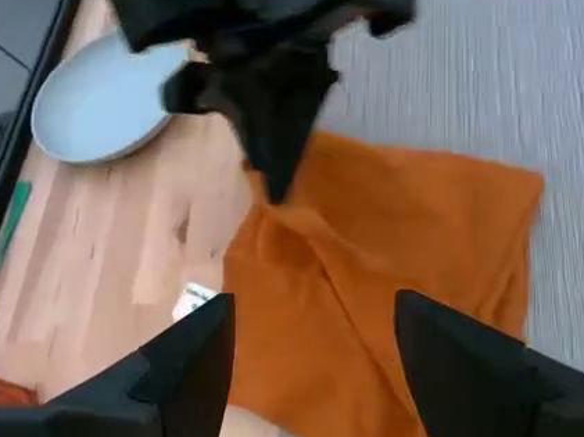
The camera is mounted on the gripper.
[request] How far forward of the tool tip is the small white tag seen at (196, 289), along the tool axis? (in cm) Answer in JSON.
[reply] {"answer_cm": 25.6}
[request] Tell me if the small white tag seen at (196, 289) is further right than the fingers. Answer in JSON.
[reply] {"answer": false}
